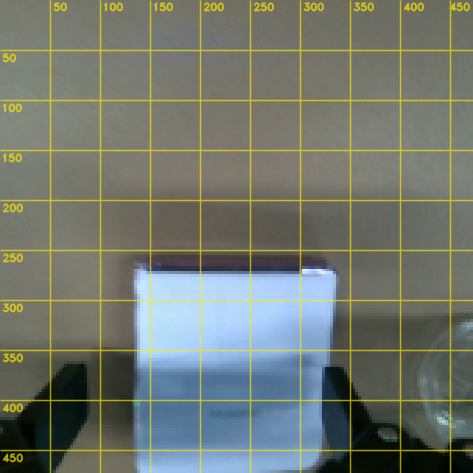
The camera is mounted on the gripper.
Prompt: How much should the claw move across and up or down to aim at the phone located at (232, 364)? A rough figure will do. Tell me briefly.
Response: Approximately 1 cm to the right and 1 cm up.

